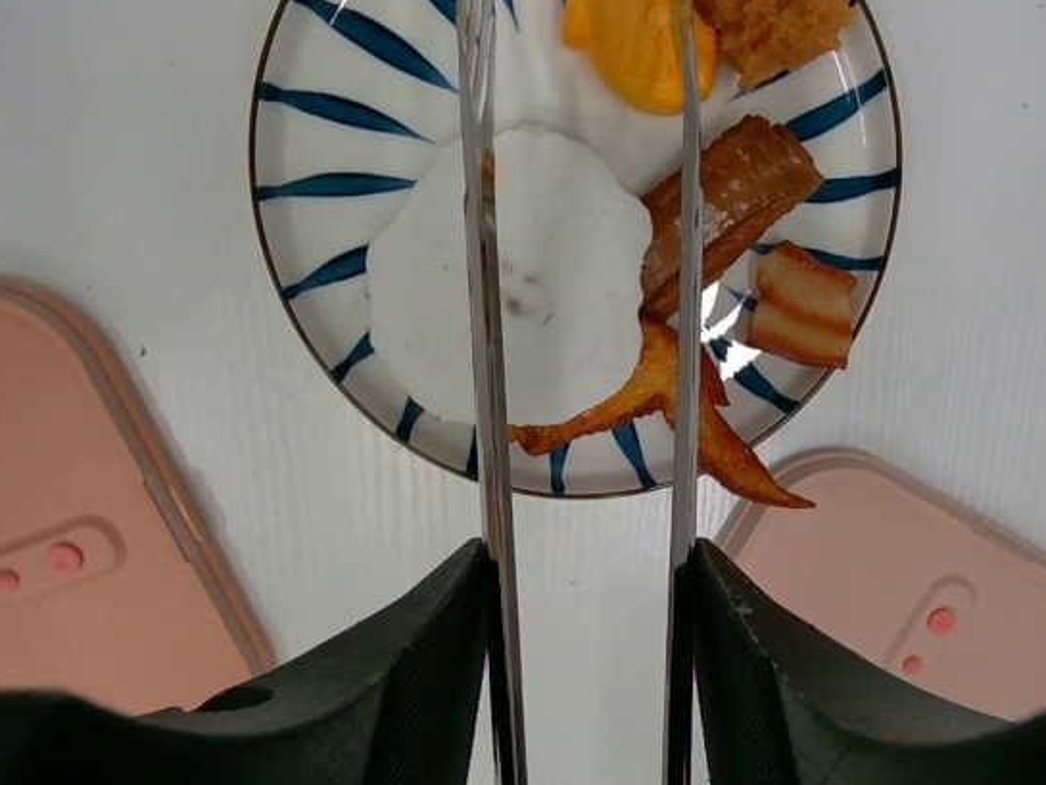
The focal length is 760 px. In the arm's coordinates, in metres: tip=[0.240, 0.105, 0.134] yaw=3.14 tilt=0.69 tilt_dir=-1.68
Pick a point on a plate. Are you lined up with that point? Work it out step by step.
Plate: pixel (356, 112)
Where the gripper would land, going straight down: (562, 447)
Offset right in the picture ≈ -0.063 m
Offset up in the picture ≈ 0.105 m
Picture right, in the arm's axes = (cos(yaw), sin(yaw)) = (cos(3.14), sin(3.14)) = (-1.000, 0.002)
Picture up, in the arm's axes = (-sin(yaw), cos(yaw)) = (-0.002, -1.000)
Move = offset right × picture right + offset up × picture up = -0.063 × (-1.000, 0.002) + 0.105 × (-0.002, -1.000) = (0.063, -0.105) m
Goal = tip + move = (0.240, 0.105) + (0.063, -0.105) = (0.303, 0.000) m
Length of the move = √(0.063² + (-0.105)²) = 0.122 m
Lined up (within 0.02 m)? 0.122 ≥ 0.02, so no
